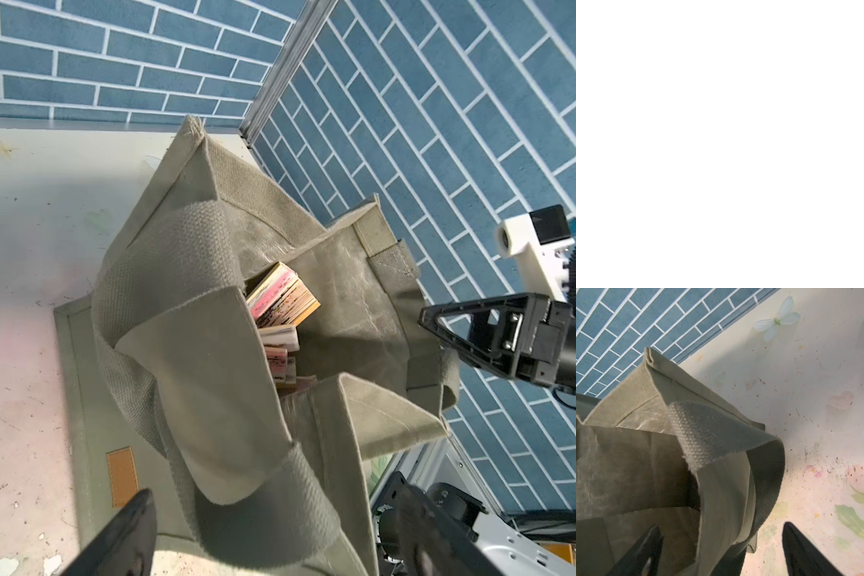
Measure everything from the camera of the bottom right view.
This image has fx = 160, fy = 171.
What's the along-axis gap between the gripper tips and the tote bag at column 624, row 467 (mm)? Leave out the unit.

152

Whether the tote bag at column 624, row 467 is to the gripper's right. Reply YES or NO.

NO.

